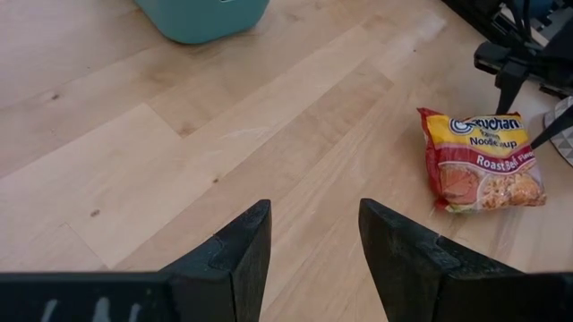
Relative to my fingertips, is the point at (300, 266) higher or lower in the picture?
Lower

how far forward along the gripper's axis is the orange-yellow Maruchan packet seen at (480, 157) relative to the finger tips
About 17.9 centimeters

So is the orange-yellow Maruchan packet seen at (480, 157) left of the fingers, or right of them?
Right

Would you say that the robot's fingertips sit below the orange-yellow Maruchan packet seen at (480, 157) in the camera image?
Yes

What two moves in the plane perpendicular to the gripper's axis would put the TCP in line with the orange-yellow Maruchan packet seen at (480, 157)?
Right 18.3 centimeters; down 3.8 centimeters

